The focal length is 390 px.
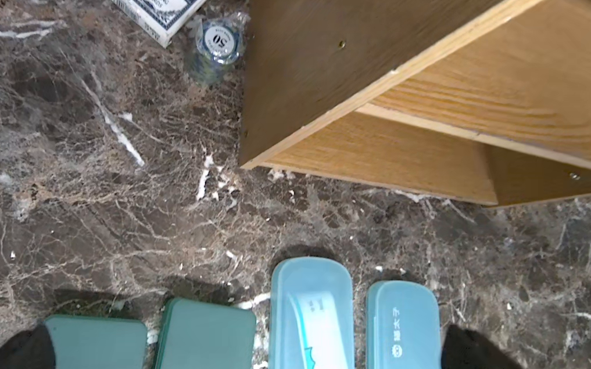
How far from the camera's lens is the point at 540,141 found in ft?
0.923

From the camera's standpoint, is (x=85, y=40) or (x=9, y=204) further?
(x=85, y=40)

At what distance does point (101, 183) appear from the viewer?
303 millimetres

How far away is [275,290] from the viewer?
0.349m

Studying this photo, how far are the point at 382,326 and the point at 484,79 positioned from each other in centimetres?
22.0

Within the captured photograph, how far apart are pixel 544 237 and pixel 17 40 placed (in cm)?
61.9

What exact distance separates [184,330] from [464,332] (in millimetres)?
235

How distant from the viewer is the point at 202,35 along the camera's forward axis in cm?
30.3

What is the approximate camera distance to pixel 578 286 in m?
0.551

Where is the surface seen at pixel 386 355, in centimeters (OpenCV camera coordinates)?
(7.7, 13.6, 37.3)

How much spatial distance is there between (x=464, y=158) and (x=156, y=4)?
369 mm

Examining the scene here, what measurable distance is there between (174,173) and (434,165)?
281 mm

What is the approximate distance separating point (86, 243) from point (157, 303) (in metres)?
0.070

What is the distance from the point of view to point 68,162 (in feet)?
0.963

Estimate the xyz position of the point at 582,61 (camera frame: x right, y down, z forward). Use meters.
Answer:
(0.227, -0.094, 0.326)

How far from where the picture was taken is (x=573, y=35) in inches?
12.98

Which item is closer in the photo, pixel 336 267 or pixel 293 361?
pixel 293 361

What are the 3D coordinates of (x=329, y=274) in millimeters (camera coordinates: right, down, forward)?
(28, 72, 367)

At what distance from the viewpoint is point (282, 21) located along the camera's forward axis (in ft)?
1.014

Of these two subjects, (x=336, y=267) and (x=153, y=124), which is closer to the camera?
(x=153, y=124)

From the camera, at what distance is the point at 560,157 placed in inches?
11.48
